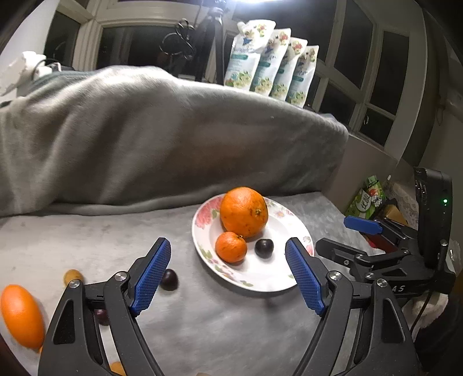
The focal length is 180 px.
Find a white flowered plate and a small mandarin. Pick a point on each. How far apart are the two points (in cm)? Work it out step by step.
White flowered plate: at (268, 278), depth ≈ 20.4 cm
Small mandarin: at (231, 247), depth ≈ 20.6 cm
Difference across the image ≈ 6.4 cm
Depth difference = 20.6 - 20.4 = 0.2 cm
Straight-line distance = sqrt(difference across the image^2 + depth difference^2) = sqrt(6.4^2 + 0.2^2) = 6.4 cm
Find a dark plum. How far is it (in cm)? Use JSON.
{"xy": [263, 247], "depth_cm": 23.5}
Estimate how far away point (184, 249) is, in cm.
22.6
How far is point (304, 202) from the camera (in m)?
0.385
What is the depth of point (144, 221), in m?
0.244
